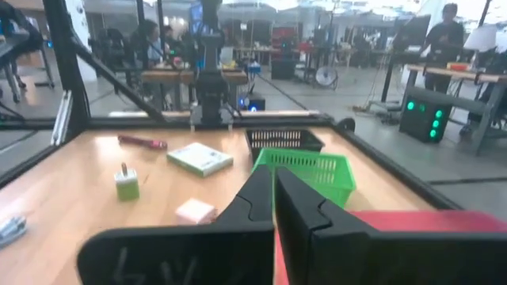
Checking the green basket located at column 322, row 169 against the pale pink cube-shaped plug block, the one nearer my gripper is the pale pink cube-shaped plug block.
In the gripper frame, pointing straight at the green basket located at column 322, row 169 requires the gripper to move down.
